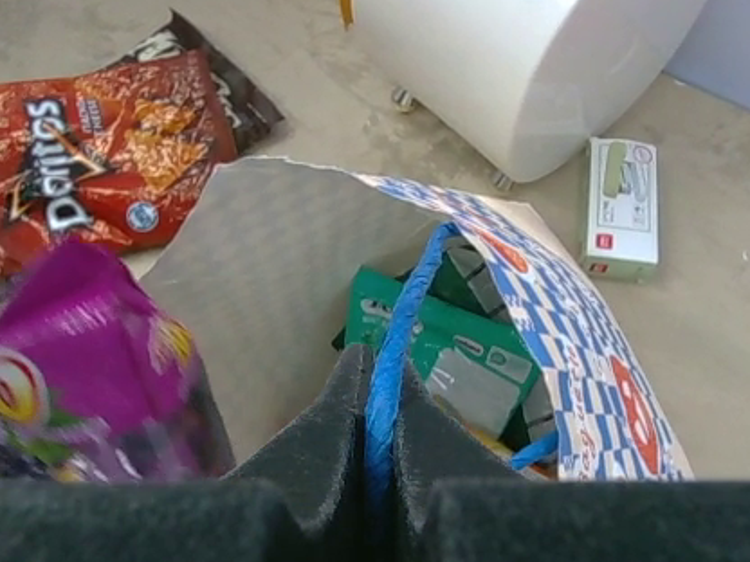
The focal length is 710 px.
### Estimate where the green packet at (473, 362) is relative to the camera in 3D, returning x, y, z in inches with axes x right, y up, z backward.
(2.4, -2.1, -18.2)

